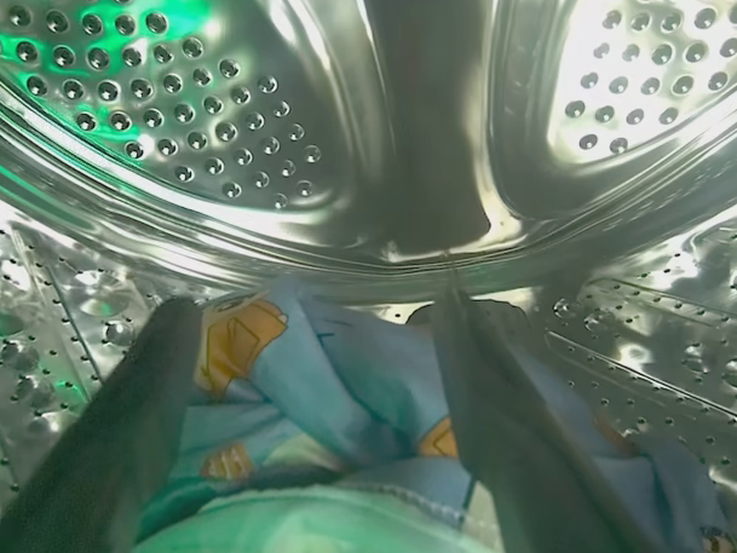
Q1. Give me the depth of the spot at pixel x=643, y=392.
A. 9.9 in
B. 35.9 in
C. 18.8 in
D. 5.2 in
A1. A

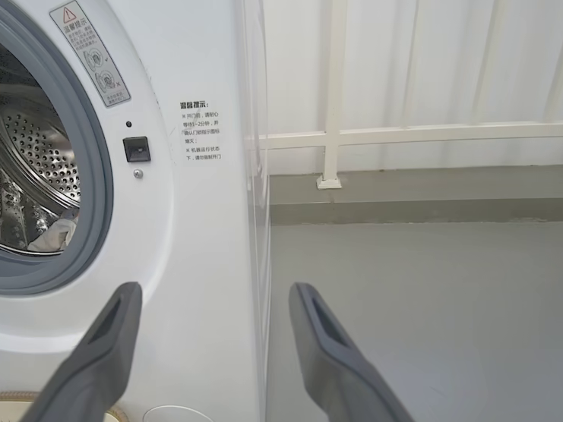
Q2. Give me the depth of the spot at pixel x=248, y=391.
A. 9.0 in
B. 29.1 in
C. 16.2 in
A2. C

